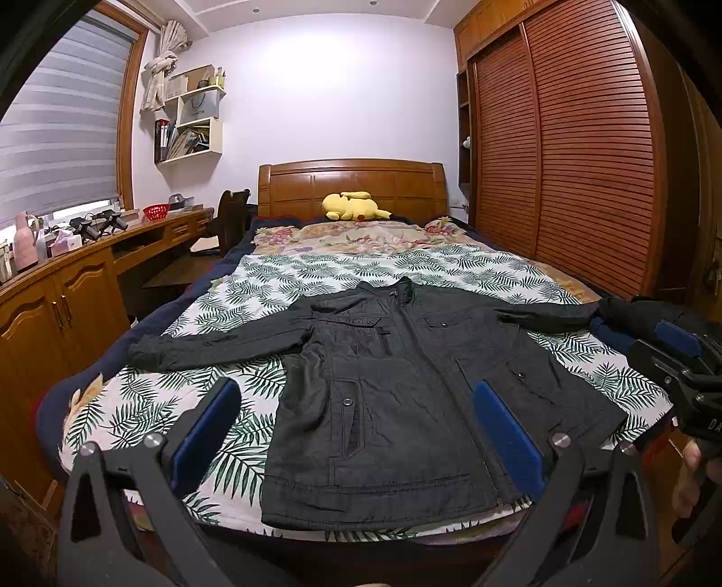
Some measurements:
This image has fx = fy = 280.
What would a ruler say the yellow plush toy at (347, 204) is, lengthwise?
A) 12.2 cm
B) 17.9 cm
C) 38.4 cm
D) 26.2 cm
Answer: C)
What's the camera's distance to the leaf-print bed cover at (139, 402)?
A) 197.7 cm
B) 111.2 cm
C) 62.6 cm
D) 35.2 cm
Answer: D)
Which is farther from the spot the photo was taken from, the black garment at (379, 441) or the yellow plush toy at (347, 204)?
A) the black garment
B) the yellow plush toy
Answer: B)
